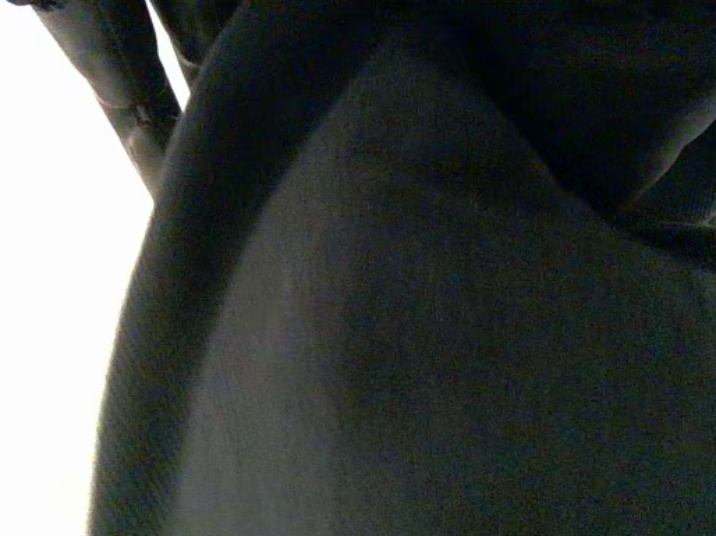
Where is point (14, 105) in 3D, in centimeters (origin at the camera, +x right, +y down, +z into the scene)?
(-41.1, -19.5, 66.3)

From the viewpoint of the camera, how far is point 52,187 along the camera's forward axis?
2.102 feet

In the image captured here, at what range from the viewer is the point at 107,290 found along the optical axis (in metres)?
0.615

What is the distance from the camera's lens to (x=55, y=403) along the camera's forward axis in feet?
1.844

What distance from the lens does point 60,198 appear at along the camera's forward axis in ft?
2.096

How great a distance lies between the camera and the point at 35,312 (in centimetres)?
58.9

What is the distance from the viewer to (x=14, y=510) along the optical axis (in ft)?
1.709

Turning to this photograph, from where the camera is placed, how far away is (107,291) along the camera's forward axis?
0.613 meters

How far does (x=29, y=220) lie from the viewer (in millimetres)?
622

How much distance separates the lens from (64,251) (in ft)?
2.029
